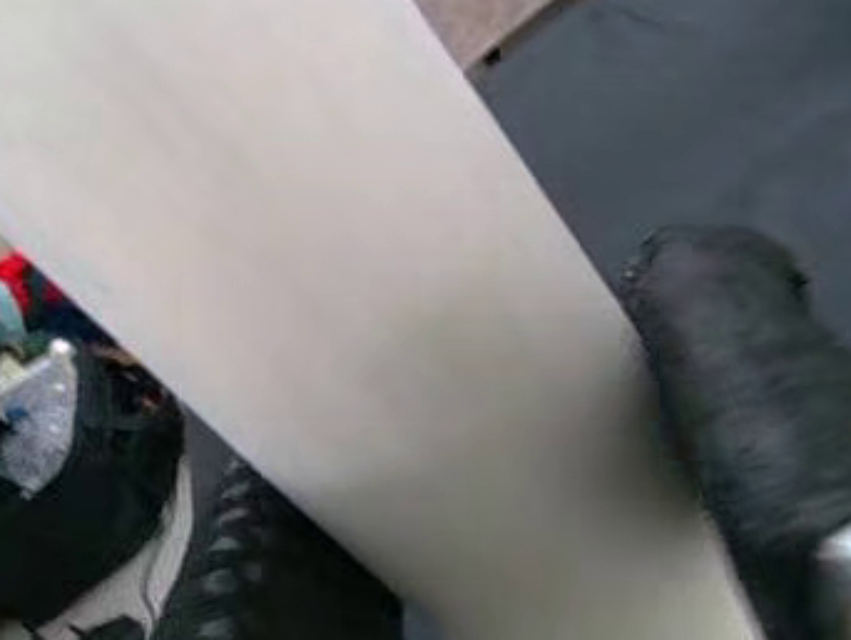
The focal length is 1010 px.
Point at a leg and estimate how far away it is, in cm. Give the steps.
Location: (125, 133)
Endpoints: (123, 340), (419, 10)
Size in the image = sqrt((419 - 123)^2 + (340 - 10)^2) = 443 px
Actual size ≈ 2.7 cm
Depth = focal length * actual size / size in the image = 1010 * 2.7 / 443 = 6.2 cm
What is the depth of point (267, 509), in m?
0.076
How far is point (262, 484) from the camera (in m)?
0.078
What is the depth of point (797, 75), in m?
0.462
